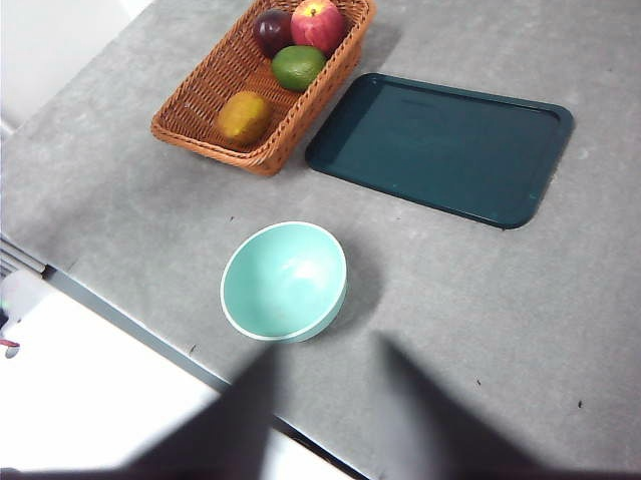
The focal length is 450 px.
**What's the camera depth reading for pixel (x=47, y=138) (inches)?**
28.4

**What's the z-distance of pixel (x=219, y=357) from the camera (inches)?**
17.6

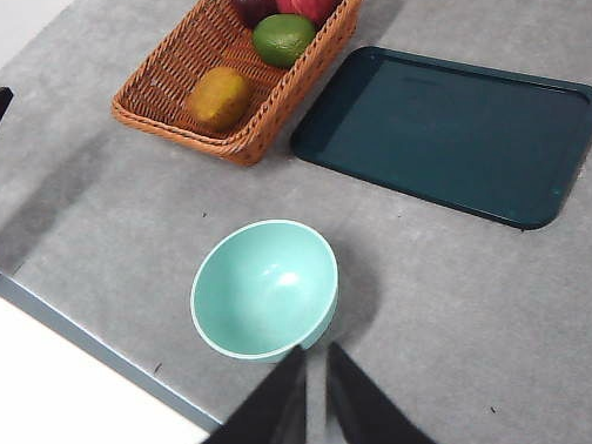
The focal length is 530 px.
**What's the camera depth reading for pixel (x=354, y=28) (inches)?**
24.3

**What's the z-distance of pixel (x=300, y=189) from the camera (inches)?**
20.5

